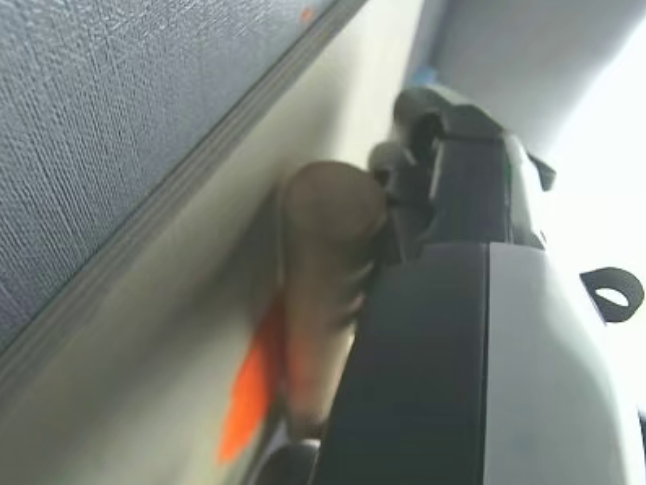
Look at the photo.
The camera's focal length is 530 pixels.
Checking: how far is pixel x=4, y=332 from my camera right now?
8.3 centimetres

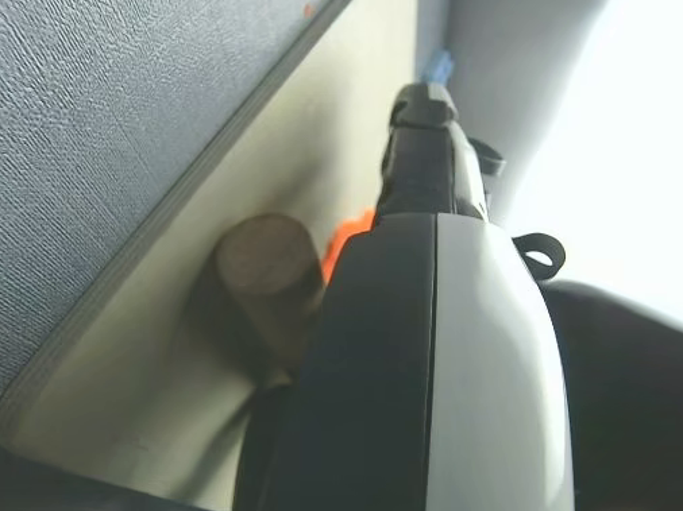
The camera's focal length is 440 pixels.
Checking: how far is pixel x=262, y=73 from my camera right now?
12.6 centimetres

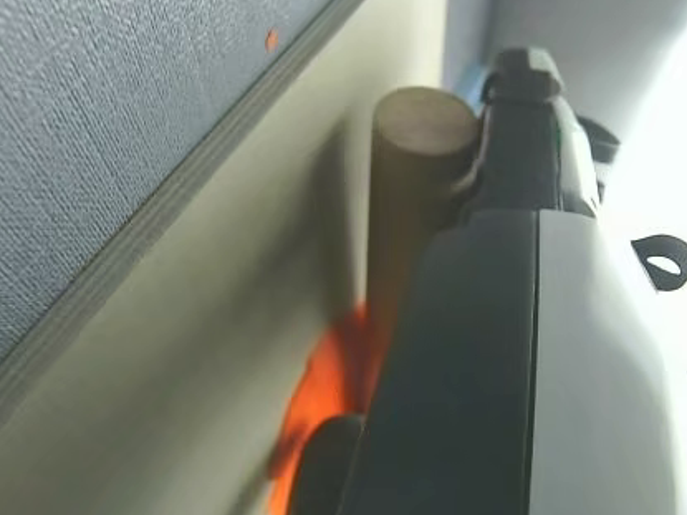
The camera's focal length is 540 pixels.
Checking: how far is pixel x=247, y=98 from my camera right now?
10.1 centimetres

